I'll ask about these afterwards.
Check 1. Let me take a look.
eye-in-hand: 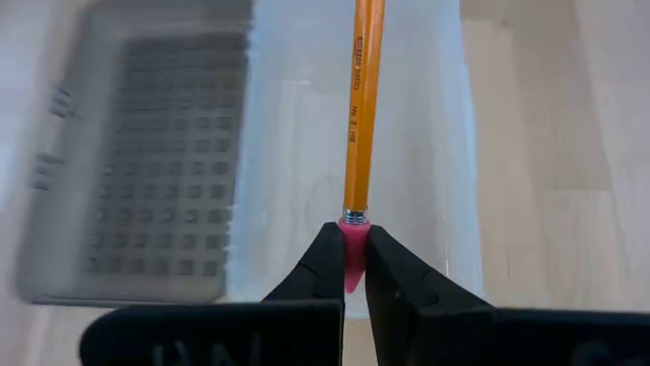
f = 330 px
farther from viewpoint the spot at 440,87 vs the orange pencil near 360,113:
spot at 440,87
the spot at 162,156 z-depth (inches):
9
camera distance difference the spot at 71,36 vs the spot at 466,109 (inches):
2
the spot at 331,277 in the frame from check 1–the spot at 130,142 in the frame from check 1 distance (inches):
9
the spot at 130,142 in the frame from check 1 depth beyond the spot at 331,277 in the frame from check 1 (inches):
7
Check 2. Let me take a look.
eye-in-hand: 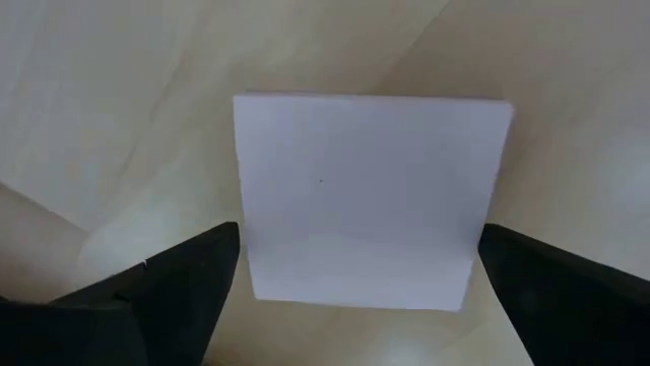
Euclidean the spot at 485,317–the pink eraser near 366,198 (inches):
3
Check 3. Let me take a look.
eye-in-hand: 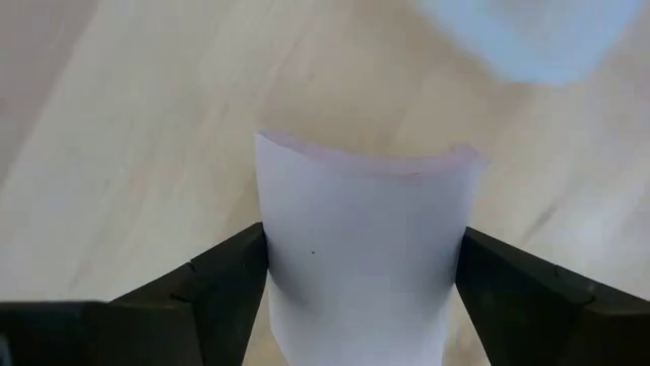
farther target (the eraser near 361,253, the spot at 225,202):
spot at 225,202
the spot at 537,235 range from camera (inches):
7
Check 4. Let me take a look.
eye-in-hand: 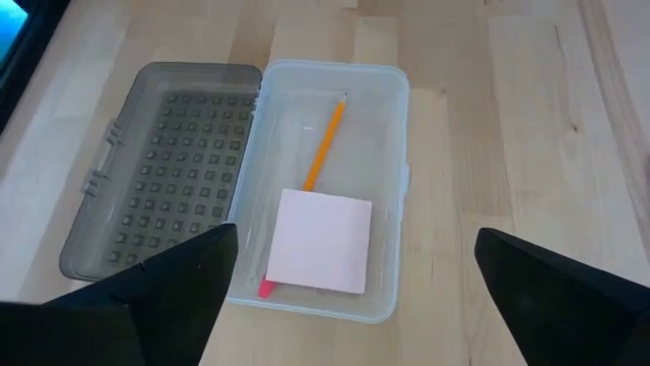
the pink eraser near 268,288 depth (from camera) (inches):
10
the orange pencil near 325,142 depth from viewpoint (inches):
12
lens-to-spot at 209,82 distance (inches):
14
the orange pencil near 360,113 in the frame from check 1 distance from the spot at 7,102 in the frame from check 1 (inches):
13
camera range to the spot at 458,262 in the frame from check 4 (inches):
10
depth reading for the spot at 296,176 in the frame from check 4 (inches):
12
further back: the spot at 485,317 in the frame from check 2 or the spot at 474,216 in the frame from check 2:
spot at 485,317 in the frame from check 2
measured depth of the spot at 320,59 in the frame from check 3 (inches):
6
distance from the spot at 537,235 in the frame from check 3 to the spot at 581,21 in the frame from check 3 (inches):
4
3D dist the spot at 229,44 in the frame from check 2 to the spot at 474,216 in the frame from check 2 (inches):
4
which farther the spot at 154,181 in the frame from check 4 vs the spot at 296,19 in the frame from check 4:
spot at 296,19 in the frame from check 4
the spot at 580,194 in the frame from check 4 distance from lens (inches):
11
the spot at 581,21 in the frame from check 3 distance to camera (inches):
6
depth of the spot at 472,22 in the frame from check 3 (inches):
6
